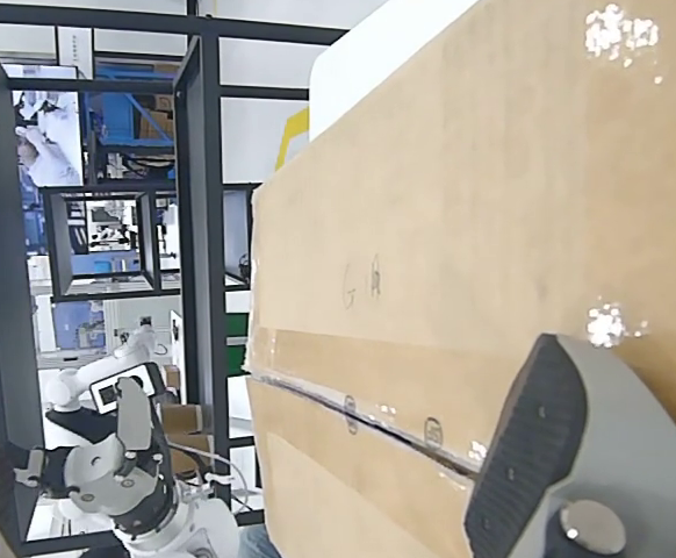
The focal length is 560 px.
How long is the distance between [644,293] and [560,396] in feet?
0.083

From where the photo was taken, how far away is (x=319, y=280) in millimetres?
244

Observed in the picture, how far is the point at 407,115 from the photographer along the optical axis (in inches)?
7.00

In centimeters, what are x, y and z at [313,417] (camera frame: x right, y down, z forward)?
(-1.3, 6.7, 25.4)

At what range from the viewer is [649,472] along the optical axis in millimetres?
79

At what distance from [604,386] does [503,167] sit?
0.063 meters

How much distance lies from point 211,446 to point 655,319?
89.4 cm

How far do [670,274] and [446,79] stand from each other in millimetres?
86

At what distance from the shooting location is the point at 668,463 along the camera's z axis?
0.263 feet

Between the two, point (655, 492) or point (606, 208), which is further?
point (606, 208)

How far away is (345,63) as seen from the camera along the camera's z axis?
2.106ft

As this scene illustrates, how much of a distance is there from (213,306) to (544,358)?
76.0 centimetres

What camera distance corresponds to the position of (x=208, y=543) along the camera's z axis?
1.674 ft

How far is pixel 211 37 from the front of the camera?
77.2 centimetres

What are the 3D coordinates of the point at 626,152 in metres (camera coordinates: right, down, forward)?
(0.050, -0.021, 0.103)

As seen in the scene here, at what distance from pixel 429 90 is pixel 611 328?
0.090 m

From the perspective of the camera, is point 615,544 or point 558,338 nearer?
point 615,544

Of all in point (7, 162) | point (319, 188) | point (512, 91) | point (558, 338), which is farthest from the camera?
point (7, 162)

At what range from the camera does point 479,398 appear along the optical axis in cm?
14.5

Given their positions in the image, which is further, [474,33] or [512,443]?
[474,33]

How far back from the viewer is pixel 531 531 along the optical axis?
7.6 cm

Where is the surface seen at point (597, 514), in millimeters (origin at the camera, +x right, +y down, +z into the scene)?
(33, 31, 73)

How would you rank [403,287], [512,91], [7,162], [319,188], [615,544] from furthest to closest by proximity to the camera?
[7,162] > [319,188] > [403,287] > [512,91] > [615,544]
